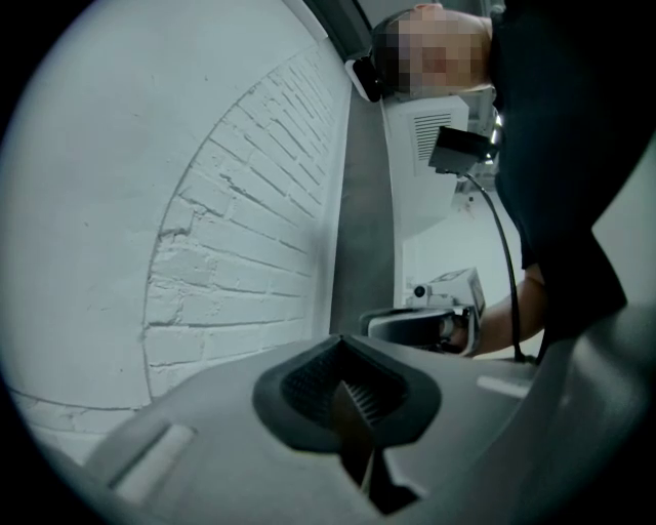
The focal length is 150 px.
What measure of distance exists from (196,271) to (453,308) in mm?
360

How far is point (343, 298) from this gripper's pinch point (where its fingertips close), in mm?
383

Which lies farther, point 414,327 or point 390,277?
point 390,277

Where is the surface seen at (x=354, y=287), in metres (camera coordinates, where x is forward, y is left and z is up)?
(0.479, -0.075, -0.082)

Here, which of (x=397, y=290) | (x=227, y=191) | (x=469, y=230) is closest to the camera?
(x=227, y=191)

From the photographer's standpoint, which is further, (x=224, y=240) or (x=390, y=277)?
(x=390, y=277)

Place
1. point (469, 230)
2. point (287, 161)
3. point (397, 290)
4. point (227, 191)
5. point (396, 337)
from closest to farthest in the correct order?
point (396, 337), point (227, 191), point (287, 161), point (397, 290), point (469, 230)

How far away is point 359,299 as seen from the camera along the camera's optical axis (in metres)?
0.46

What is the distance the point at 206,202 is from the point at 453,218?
387.6 centimetres

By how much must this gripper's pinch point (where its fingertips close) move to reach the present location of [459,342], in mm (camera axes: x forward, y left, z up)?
(23, -138, -39)

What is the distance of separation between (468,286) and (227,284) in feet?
1.19

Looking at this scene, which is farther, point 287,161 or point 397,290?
point 397,290

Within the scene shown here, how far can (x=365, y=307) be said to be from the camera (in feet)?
1.46

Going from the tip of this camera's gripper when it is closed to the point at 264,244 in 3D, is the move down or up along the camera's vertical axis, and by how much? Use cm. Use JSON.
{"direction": "up", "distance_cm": 9.1}

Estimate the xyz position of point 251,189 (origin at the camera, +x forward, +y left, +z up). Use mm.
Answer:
(290, 167, 154)

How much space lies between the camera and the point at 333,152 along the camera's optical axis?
61.2cm

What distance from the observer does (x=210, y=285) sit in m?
0.22

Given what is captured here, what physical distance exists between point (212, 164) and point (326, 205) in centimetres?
38.9

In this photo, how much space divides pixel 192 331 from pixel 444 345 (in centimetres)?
35.6

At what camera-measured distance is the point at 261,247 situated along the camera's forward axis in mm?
317

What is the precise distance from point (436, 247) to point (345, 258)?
307.0 cm

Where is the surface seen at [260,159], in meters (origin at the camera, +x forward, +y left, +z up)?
(0.304, 0.161, 0.238)

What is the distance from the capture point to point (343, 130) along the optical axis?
0.69 metres

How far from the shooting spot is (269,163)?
325mm

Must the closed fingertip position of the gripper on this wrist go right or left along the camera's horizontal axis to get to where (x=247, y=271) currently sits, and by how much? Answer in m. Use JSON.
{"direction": "left", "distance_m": 0.172}

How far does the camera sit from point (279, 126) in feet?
1.11

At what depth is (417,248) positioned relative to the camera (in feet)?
9.71
